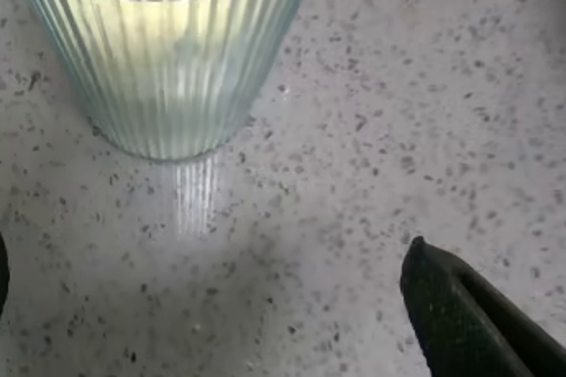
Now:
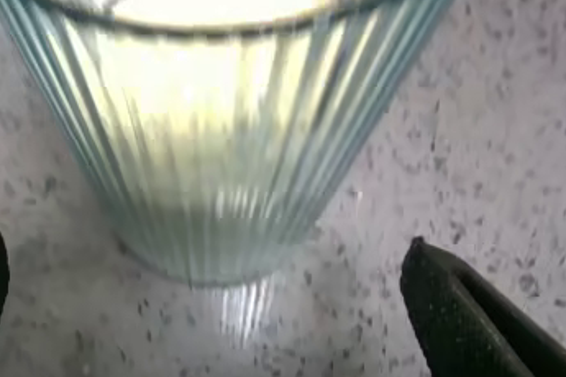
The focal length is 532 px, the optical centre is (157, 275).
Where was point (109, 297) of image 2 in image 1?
[86, 172]
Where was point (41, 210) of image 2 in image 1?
[28, 100]
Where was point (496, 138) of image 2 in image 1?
[400, 43]
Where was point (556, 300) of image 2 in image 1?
[426, 176]
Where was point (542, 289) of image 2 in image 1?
[417, 167]
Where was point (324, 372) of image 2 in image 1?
[249, 229]
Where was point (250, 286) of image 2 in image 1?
[197, 162]
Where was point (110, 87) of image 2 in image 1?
[88, 17]
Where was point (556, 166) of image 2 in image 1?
[444, 68]
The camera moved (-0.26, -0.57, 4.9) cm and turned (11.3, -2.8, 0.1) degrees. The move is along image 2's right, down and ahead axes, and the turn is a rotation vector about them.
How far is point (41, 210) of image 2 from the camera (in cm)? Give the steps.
Match in image 1: (28, 100)
Lens distortion: small
With the camera's turn undone = (28, 100) rotated by (-11.3, 2.8, -0.1) degrees = (60, 212)
Shift in x = 60 − 41 = 19 px
Pixels from centre = 60 − 157 = -97 px
Depth = (focal length × move right − pixels from centre × move ahead) ÷ shift = (532 × (-0.26) − (-97) × 4.9) ÷ 19 = (-138.32 − (-475.3)) ÷ 19 = 336.98 ÷ 19 = 17.7 cm
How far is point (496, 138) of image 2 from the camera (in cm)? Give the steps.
Match in image 1: (400, 43)
Lens distortion: small
With the camera's turn undone = (400, 43) rotated by (-11.3, 2.8, -0.1) degrees = (415, 155)
Shift in x = 415 − 496 = -81 px
Pixels from centre = 415 − 157 = 258 px
Depth = (focal length × move right − pixels from centre × move ahead) ÷ shift = (532 × (-0.26) − 258 × 4.9) ÷ (-81) = (-138.32 − 1264.2) ÷ (-81) = -1402.52 ÷ (-81) = 17.3 cm
